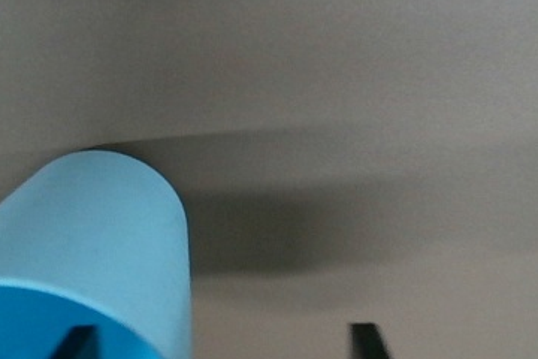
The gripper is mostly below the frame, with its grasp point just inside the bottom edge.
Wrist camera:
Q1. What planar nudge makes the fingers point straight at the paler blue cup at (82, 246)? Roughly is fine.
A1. Left by 33 mm; up by 35 mm

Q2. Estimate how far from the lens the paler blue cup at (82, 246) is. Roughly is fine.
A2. 138 mm

